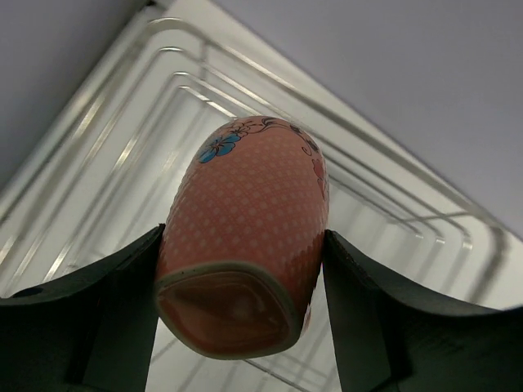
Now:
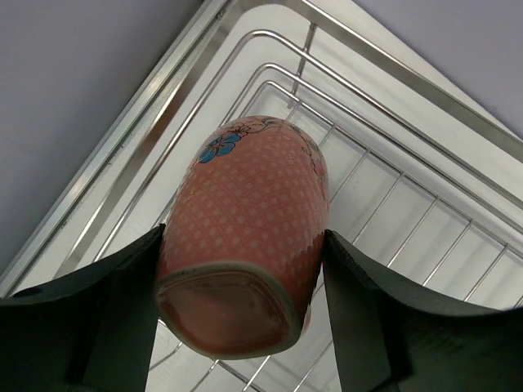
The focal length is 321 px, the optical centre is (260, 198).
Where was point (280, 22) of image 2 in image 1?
[190, 42]
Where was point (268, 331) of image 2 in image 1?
moved
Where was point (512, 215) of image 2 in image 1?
[371, 178]
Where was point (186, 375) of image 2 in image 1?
hidden
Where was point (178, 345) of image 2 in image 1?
hidden
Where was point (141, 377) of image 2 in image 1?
on the gripper
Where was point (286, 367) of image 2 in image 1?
hidden
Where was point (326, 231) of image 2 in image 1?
on the gripper
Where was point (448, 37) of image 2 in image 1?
[309, 53]
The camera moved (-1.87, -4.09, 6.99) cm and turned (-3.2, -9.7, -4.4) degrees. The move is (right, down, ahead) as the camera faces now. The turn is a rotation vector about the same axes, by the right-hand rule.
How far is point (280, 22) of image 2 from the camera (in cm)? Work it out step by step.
Match in image 1: (190, 42)
Lens distortion: small
Without the rotation = (190, 42) rotated by (3.2, 9.7, 4.4) degrees = (257, 20)
Shift in x = 257 - 280 = -23 px
Pixels from centre = 257 - 260 = -3 px
Depth = (focal length · move right - pixels from centre · move ahead) / shift = (321 · (-1.87) - (-3) · 6.99) / (-23) = (-600.27 - (-20.97)) / (-23) = -579.3 / (-23) = 25.2 cm
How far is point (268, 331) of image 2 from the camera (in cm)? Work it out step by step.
Match in image 1: it moved, so can't triangulate
Depth ≈ 11.7 cm
